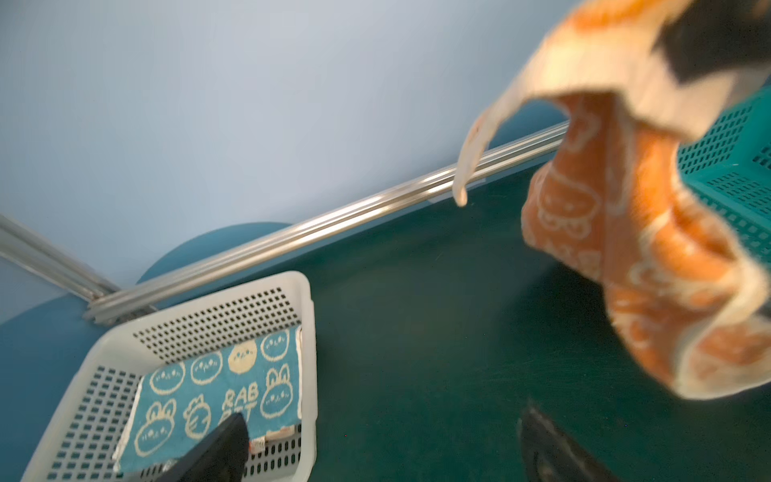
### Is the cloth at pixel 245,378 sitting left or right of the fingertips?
left

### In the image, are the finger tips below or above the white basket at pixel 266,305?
below

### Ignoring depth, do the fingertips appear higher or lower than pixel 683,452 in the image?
higher

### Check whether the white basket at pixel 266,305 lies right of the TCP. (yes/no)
no

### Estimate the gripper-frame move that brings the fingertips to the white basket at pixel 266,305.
left 17.2 cm; down 16.5 cm; forward 27.2 cm

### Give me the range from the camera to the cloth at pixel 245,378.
38.1 cm

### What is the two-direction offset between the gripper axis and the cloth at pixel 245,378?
left 19.0 cm; down 23.4 cm

